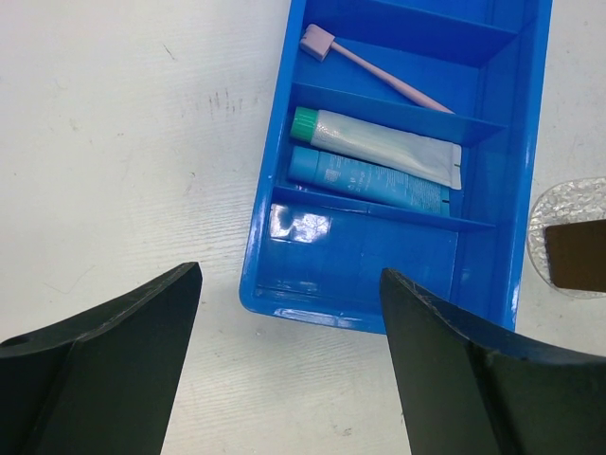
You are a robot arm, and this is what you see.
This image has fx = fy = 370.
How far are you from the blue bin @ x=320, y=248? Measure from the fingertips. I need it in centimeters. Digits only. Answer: 19.0
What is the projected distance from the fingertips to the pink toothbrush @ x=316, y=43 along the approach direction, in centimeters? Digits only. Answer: 26.3
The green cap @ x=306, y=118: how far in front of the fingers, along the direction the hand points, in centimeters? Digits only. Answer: 19.0
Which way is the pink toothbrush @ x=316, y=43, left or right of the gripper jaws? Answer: right
